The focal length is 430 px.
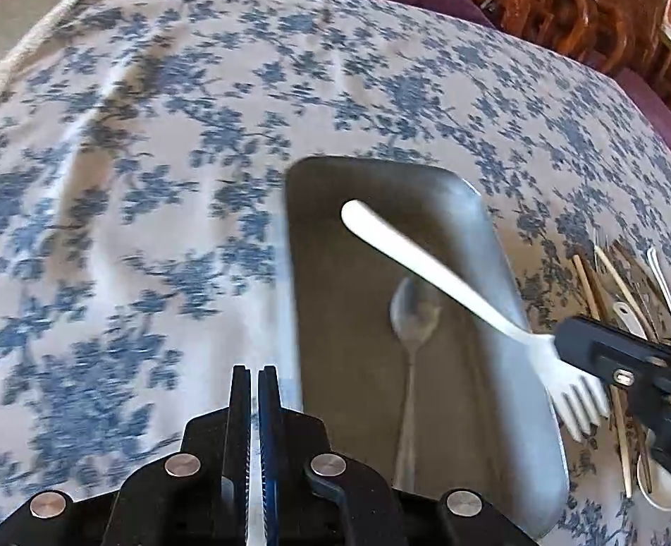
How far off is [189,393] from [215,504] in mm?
141

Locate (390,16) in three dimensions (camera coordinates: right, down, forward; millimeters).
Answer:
(94, -361, 540)

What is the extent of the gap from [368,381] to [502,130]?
1.057ft

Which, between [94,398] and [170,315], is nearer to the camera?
[94,398]

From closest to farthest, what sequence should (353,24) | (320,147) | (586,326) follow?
(586,326) < (320,147) < (353,24)

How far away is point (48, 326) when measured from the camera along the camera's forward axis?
198mm

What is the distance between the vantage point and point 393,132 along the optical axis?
36.1 centimetres

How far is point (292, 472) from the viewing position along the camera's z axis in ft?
0.265

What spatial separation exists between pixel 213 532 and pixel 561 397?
0.547ft

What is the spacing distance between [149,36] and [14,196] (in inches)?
9.79

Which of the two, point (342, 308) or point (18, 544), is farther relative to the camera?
point (342, 308)

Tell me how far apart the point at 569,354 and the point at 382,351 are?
0.107 meters

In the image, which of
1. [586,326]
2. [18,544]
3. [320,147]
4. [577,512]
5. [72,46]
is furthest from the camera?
[72,46]

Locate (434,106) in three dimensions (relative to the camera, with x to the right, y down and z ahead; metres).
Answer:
(0.105, -0.165, 0.408)

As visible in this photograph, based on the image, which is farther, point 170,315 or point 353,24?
point 353,24

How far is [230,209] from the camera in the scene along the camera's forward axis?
27.2 cm

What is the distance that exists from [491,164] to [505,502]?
0.932ft

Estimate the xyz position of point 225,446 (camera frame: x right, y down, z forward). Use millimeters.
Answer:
(-22, 37, 85)

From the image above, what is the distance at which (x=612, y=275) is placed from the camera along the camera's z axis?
317 millimetres

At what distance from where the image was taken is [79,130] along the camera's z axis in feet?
0.912

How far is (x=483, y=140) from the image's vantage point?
0.384 meters

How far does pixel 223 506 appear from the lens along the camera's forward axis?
0.229ft

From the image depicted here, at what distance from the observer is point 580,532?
201mm
